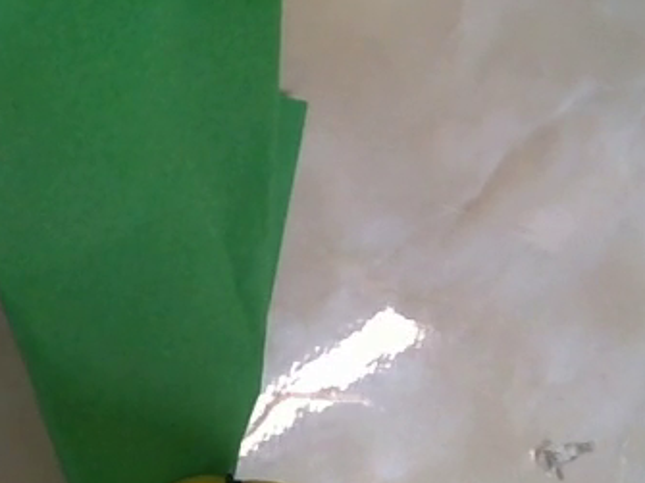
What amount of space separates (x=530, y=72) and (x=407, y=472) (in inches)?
2.38

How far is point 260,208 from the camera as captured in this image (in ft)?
0.306

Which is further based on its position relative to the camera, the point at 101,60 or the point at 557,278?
the point at 557,278

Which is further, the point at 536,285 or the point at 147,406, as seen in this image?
the point at 536,285

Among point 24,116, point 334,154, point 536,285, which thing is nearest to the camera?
point 24,116

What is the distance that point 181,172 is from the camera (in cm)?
8.7

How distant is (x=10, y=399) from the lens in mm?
82

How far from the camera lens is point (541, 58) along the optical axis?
11.5 cm

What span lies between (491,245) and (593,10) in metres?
0.039

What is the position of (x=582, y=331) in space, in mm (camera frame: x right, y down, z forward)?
(41, 14, 125)

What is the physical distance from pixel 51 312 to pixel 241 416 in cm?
2.8

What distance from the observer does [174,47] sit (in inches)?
3.36

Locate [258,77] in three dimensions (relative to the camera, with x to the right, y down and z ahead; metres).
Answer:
(-0.008, -0.020, 0.091)

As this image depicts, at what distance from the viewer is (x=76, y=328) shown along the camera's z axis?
8.4 cm

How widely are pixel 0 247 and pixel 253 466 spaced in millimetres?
44

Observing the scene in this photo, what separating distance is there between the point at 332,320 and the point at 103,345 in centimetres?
3.1

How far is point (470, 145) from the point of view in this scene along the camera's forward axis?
0.110 m

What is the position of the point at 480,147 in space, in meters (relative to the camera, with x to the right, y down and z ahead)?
(0.022, -0.013, 0.111)

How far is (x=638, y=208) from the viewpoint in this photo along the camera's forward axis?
0.128 meters

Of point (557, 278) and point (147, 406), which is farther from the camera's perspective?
point (557, 278)

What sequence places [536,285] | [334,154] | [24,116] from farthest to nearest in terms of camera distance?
[536,285]
[334,154]
[24,116]

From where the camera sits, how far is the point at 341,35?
0.321ft
